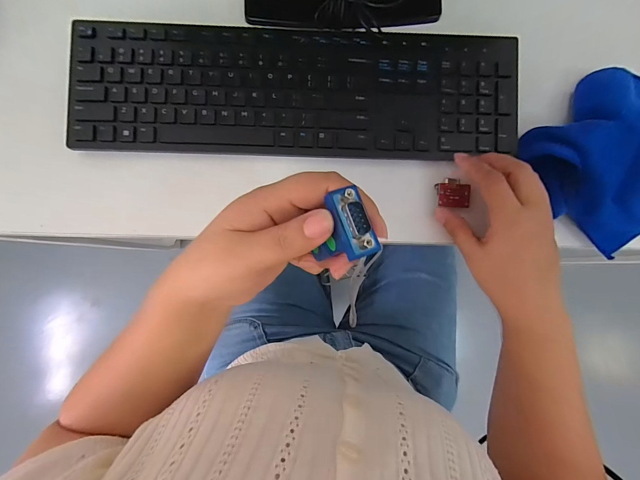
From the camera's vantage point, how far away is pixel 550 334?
247mm

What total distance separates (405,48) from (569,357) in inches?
12.45

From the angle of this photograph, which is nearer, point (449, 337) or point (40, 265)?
point (449, 337)

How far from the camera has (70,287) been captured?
119.8 cm

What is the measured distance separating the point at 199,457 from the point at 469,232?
0.266m

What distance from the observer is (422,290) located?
50.8cm

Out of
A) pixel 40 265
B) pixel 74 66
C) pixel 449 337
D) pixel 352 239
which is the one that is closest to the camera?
pixel 352 239

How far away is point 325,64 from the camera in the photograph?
29.0 cm

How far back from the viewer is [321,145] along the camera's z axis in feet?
0.954

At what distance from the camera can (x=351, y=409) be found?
0.210 meters

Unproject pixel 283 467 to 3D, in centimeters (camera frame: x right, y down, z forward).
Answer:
(-2.0, 12.8, 16.7)

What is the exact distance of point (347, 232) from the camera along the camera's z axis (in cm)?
14.3

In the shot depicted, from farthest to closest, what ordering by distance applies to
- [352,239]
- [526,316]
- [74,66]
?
[74,66]
[526,316]
[352,239]

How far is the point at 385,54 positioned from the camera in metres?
0.292

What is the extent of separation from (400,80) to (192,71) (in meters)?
0.202

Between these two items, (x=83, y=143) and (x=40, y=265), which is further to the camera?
(x=40, y=265)

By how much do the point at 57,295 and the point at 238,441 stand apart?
1.402 m

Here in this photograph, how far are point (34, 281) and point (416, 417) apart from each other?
1424mm

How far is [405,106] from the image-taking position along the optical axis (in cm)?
29.3

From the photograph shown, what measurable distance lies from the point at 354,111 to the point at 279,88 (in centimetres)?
7.7

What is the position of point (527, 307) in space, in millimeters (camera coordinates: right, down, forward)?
(174, 56, 249)

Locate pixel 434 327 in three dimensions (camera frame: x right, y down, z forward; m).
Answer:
(0.189, 0.146, 0.492)

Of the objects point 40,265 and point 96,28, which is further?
point 40,265
